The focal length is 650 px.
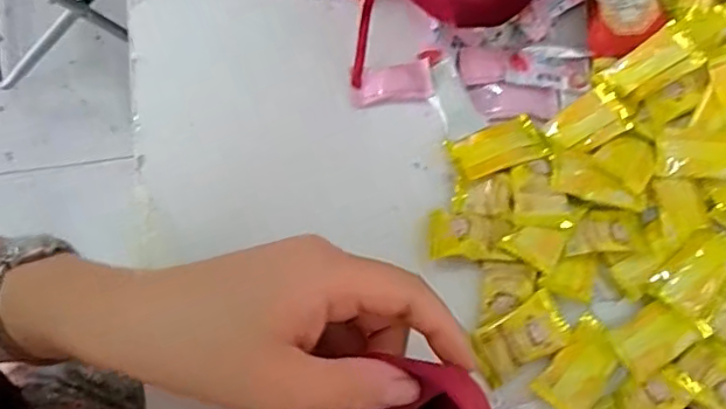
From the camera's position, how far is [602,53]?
0.42 m

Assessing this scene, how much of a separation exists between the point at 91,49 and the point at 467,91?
1.05 metres

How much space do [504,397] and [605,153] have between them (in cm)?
15.6

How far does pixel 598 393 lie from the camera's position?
363 millimetres

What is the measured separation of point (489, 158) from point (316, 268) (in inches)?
7.62

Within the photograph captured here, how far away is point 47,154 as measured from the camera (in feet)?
4.16

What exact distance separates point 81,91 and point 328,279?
1182 millimetres

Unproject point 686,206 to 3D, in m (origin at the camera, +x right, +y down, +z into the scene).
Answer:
(0.193, 0.001, 0.388)

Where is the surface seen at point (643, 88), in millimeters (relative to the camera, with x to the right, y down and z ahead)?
(173, -72, 402)

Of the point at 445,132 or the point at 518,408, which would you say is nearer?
the point at 518,408

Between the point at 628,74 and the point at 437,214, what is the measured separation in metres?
0.15

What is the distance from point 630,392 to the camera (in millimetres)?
360

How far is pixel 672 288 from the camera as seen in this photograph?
375 mm

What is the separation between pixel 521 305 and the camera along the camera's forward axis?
37.2cm

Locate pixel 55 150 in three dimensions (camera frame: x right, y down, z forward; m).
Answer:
(-0.600, -0.106, 1.268)

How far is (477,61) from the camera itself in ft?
1.40

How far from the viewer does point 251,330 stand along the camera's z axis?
9.14 inches

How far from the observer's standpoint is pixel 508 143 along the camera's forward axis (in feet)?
1.32

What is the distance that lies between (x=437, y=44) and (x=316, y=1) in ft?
0.28

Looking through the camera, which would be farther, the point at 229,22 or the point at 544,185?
the point at 229,22

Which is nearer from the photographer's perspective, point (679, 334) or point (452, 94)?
point (679, 334)
